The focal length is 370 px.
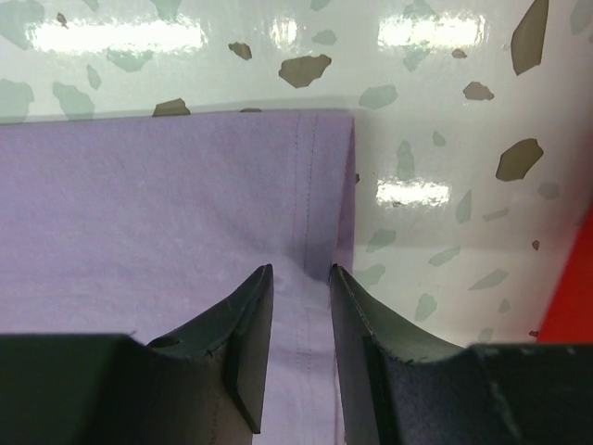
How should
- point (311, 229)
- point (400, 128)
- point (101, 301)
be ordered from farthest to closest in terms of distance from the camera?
point (101, 301) → point (311, 229) → point (400, 128)

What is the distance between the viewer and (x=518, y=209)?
6.05 inches

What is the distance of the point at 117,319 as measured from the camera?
199 millimetres

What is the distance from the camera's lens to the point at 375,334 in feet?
0.25

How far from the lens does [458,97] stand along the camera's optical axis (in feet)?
0.44

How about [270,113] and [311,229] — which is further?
[311,229]

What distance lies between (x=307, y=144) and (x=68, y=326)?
17.3 centimetres

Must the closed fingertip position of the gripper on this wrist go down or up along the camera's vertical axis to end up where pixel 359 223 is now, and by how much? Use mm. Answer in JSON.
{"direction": "up", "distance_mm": 20}

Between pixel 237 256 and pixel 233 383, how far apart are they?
0.11 metres

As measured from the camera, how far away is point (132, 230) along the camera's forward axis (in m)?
0.17

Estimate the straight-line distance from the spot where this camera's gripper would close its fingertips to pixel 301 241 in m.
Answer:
0.02

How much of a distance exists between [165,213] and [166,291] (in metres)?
0.04

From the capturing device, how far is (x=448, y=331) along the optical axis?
18.7 centimetres

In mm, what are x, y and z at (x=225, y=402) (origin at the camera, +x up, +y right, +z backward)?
(-31, -14, -65)

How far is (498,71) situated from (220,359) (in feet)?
0.44

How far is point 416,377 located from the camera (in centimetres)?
4.6

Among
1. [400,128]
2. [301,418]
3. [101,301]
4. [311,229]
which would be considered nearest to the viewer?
[400,128]

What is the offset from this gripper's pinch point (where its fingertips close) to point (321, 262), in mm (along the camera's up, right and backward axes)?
(2, 9, -20)

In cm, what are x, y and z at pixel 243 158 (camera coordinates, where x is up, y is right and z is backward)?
(2.9, -2.5, -15.1)

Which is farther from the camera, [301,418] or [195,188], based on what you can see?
[301,418]

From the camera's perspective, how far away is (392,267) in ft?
0.56

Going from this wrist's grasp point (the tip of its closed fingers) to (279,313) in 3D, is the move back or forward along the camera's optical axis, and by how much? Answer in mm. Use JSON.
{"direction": "forward", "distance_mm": 37}

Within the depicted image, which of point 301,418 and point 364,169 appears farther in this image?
point 301,418

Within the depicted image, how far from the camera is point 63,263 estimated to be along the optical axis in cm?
18.5

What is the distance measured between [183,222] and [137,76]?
63 millimetres

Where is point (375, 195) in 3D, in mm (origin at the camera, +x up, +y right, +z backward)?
(14, 30, -155)

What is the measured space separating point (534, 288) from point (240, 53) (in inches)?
6.54
